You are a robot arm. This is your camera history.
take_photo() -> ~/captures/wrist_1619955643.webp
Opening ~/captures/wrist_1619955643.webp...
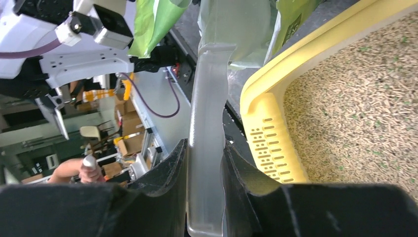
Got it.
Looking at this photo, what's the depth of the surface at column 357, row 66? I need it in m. 0.271
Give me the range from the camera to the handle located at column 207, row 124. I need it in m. 0.130
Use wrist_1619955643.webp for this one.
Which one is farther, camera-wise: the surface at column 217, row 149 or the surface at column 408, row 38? surface at column 408, row 38
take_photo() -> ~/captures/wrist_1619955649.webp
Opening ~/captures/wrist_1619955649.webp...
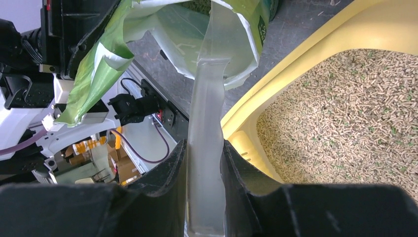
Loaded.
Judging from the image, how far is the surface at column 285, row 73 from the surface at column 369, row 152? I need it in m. 0.184
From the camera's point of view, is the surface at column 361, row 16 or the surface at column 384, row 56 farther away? surface at column 384, row 56
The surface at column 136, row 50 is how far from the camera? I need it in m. 0.719
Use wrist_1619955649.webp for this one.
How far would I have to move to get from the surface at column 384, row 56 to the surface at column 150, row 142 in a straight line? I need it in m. 0.792
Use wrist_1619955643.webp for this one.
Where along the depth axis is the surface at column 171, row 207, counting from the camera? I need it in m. 0.070
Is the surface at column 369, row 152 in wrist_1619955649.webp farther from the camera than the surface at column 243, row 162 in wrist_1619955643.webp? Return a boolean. True
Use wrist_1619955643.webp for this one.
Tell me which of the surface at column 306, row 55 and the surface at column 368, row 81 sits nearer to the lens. surface at column 306, row 55
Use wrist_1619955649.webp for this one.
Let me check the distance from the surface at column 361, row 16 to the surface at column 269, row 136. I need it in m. 0.276
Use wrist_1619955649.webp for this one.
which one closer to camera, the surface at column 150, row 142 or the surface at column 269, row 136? surface at column 269, row 136
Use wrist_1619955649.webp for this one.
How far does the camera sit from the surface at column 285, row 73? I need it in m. 0.201
